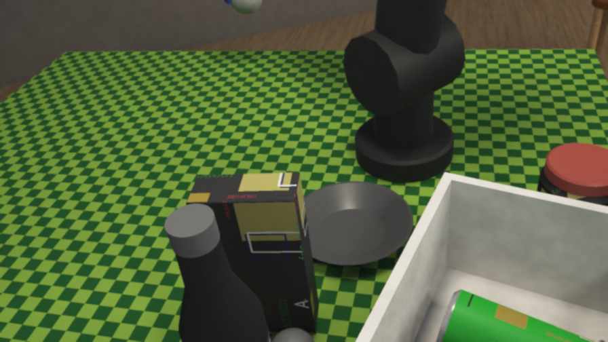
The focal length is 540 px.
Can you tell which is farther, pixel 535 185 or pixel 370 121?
pixel 370 121

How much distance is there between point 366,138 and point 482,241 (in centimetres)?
24.4

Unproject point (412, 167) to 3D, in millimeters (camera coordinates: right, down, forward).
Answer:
(135, -4, 676)

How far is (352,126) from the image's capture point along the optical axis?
0.82 m

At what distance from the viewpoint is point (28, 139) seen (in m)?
0.90

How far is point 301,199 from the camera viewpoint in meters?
0.46

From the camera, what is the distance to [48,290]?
61.5cm

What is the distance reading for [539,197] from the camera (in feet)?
1.54

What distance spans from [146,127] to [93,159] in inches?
4.02

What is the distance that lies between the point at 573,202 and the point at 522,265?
90 millimetres

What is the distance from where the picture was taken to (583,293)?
505 mm

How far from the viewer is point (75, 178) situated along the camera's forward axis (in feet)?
2.59

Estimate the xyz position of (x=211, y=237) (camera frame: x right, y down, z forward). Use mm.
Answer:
(-55, 40, 324)

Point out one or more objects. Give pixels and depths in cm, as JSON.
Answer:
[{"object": "box", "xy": [266, 241], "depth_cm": 45.6}, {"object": "plate", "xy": [356, 222], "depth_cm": 64.1}]

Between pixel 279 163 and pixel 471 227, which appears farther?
pixel 279 163

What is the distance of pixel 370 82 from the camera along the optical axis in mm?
642

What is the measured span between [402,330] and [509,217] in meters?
0.14

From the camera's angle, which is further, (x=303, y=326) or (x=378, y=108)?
(x=378, y=108)
